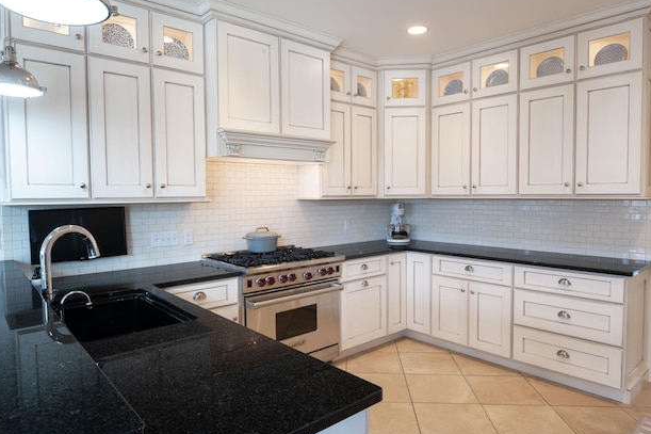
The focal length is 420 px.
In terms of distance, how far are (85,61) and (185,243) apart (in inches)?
53.6

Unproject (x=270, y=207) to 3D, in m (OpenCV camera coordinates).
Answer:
(-0.48, -0.08, 3.70)

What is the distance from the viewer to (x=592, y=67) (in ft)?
9.83

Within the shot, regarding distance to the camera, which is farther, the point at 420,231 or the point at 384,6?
the point at 420,231

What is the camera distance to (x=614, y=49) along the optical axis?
2941 millimetres

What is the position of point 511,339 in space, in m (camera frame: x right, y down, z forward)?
(1.44, 0.95, 3.27)

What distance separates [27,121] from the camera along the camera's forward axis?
2240 mm

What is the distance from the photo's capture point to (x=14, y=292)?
5.55 feet

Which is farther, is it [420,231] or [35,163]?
[420,231]

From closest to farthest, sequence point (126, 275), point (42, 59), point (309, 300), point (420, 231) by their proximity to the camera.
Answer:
1. point (42, 59)
2. point (126, 275)
3. point (309, 300)
4. point (420, 231)

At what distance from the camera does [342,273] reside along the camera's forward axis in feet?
11.3

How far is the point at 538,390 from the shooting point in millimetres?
3011

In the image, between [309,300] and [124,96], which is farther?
[309,300]

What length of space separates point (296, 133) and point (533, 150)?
187 centimetres

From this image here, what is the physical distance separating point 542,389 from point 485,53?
106 inches

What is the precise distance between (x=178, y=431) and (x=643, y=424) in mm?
2895

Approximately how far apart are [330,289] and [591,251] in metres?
2.09

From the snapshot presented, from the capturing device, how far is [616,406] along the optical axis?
2763 mm

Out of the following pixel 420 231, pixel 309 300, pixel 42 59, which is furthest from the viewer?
pixel 420 231

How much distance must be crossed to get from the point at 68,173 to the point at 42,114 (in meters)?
0.33

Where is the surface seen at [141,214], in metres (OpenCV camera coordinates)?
(-1.28, -0.02, 2.95)

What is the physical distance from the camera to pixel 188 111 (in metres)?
2.82

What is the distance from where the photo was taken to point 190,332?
1.50 m
